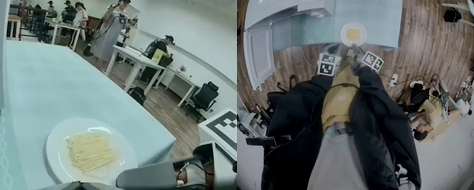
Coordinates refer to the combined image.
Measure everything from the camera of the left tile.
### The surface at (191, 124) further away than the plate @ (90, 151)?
yes

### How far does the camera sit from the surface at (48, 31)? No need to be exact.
441 cm

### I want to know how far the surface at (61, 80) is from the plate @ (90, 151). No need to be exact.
25 cm

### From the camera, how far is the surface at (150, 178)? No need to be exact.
14 cm

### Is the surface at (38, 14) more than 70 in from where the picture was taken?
yes

